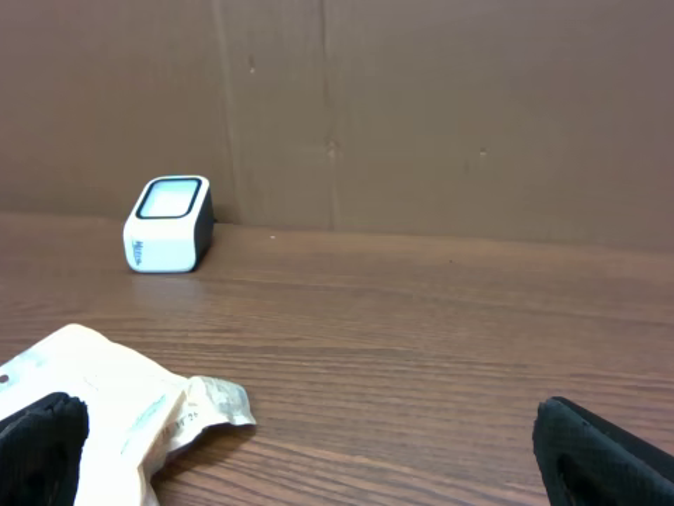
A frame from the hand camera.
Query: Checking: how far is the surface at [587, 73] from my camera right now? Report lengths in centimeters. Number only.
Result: 50.5
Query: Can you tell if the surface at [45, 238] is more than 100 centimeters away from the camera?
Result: no
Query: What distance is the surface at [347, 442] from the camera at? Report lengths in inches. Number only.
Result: 12.5
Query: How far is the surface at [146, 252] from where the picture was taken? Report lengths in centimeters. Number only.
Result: 54.3
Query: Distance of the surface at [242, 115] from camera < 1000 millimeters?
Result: yes
